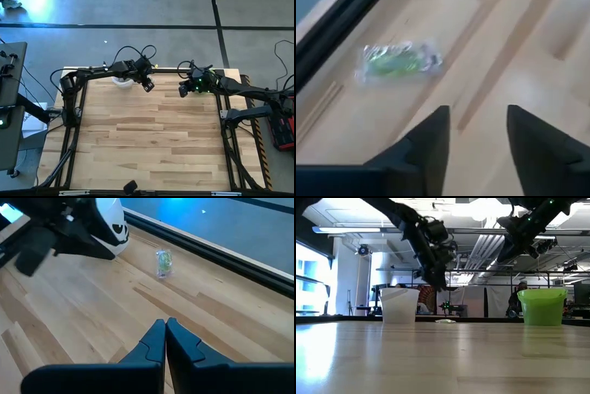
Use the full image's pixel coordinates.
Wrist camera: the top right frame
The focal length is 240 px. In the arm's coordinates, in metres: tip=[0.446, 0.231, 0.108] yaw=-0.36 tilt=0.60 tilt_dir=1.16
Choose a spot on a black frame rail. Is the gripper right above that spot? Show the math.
Black frame rail: at (309, 58)
Spot straight below the gripper: (466, 127)
Offset right in the picture ≈ -0.141 m
Offset up in the picture ≈ 0.058 m
Picture right, in the arm's axes = (cos(yaw), sin(yaw)) = (cos(-0.36), sin(-0.36)) = (0.936, -0.352)
Picture up, in the arm's axes = (-sin(yaw), cos(yaw)) = (0.352, 0.936)
Move = offset right × picture right + offset up × picture up = -0.141 × (0.936, -0.352) + 0.058 × (0.352, 0.936) = (-0.112, 0.104) m
Goal = tip + move = (0.446, 0.231) + (-0.112, 0.104) = (0.334, 0.335) m
Length of the move = √((-0.112)² + 0.104²) = 0.153 m
Lined up (within 0.02 m)? 0.153 ≥ 0.02, so no
